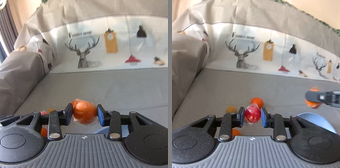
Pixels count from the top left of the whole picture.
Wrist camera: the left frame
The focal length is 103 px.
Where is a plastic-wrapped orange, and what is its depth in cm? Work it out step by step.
Location: (85, 112)
Edges: (84, 100), (85, 124)
Span in the image = sqrt((85 - 84)^2 + (124 - 100)^2) = 24 px
True span ≈ 3.1 cm
Distance from the camera = focal length * true span / span in the image = 103 * 3.1 / 24 = 13.3 cm
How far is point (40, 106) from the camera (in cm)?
34.3
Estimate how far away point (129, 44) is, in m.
0.450
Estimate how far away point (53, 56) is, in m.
0.564
